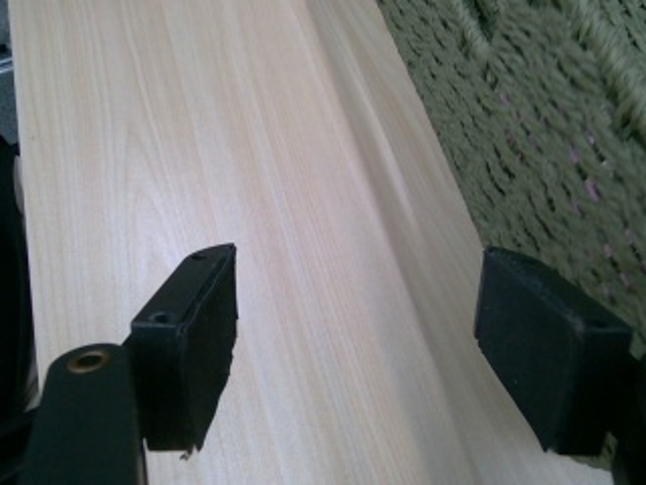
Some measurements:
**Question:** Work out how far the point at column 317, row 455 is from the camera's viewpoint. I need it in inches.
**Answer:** approximately 7.7 inches

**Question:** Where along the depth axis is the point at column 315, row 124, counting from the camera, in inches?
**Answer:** approximately 9.9 inches

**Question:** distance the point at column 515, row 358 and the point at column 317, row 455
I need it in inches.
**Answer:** approximately 5.4 inches

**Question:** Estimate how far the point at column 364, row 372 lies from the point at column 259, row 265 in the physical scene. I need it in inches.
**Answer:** approximately 2.9 inches

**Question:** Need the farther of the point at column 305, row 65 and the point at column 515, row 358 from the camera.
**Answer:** the point at column 305, row 65

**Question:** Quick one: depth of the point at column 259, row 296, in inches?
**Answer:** approximately 8.7 inches

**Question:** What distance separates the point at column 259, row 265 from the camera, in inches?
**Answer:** approximately 8.9 inches

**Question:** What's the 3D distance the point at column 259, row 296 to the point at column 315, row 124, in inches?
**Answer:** approximately 4.1 inches

